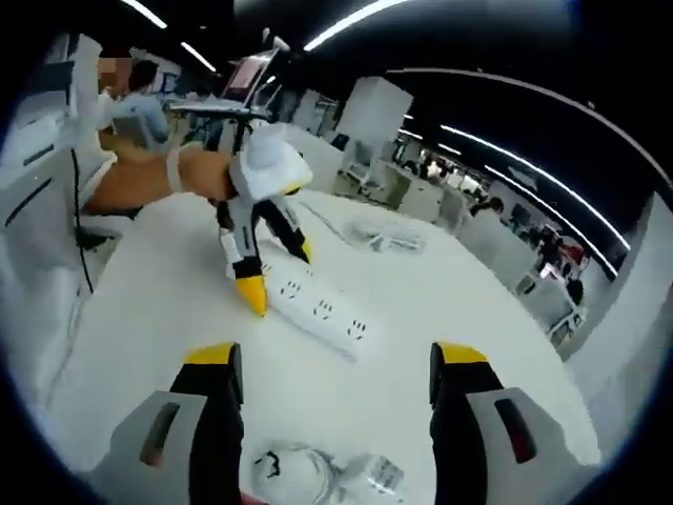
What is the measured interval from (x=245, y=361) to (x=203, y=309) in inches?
2.97

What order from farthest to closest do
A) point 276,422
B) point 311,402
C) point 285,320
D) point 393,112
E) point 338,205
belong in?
point 393,112 > point 338,205 > point 285,320 > point 311,402 > point 276,422

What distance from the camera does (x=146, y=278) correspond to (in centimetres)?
19.5

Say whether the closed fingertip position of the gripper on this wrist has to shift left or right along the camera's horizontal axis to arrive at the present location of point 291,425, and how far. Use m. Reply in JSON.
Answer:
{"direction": "left", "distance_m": 0.050}

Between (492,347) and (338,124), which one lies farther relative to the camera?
(338,124)

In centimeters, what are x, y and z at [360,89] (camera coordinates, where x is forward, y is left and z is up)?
(409.0, -55.1, 369.2)

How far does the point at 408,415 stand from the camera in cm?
19.0

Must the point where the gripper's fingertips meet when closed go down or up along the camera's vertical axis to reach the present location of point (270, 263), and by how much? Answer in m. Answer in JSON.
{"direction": "up", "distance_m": 0.040}

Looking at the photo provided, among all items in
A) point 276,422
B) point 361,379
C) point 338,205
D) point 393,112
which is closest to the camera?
point 276,422

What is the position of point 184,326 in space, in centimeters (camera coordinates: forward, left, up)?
(17.9, 15.4, -7.7)

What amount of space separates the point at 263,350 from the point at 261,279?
3.02 inches

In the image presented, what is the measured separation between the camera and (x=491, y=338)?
1.247 feet

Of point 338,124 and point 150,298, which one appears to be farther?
point 338,124

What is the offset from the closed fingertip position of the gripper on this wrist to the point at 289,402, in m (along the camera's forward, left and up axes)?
(0.039, 0.054, -0.083)

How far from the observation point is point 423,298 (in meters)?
0.408

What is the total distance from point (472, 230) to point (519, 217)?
401.3 centimetres

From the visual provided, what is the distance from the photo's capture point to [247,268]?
0.722 feet

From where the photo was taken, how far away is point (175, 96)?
2.377m

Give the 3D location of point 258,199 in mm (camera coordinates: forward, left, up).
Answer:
(212, 79, 53)

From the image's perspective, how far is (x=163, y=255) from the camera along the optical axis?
23.6cm

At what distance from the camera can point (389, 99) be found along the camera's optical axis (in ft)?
12.910

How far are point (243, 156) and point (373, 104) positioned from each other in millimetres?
4919

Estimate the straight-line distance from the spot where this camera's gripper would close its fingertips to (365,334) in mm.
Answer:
121

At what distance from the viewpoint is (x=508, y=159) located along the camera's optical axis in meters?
3.444

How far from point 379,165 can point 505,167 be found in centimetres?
316.1

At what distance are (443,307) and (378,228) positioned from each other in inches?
9.26
